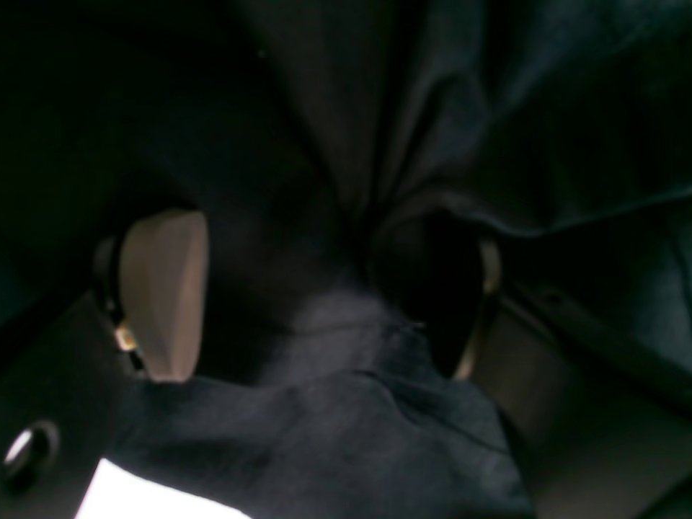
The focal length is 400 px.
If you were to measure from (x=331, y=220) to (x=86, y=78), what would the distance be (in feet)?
0.221

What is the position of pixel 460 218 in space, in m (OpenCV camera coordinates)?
(0.025, -0.009, 0.090)

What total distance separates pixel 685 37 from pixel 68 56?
5.48 inches

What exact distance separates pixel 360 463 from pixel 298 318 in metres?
0.062

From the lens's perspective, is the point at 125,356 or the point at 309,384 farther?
the point at 309,384

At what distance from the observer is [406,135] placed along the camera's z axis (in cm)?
9.1

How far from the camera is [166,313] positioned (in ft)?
0.258

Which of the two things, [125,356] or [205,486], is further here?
[205,486]

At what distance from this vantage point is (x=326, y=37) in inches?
3.47

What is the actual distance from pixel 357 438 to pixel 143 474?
0.239 ft

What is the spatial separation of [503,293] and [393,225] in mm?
28

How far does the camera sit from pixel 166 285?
0.078 m

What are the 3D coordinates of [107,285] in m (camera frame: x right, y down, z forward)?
(-0.047, 0.005, 0.074)

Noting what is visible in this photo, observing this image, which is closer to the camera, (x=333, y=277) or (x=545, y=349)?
(x=545, y=349)

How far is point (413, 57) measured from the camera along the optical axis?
0.086 metres

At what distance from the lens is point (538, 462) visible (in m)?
0.075

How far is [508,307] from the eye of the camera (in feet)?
0.253

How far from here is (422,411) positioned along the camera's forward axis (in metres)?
0.134

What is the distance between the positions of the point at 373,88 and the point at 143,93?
57 millimetres

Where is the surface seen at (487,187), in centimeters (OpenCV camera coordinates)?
(3.1, -1.6, 9.2)

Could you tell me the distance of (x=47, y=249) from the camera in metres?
0.087
